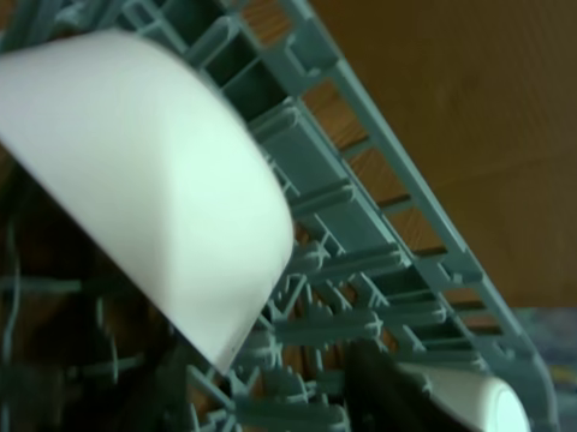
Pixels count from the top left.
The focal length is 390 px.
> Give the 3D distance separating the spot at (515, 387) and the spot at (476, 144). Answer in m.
about 0.238 metres
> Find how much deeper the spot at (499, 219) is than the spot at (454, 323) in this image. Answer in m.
about 0.143 metres
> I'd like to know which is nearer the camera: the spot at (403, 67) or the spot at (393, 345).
the spot at (393, 345)
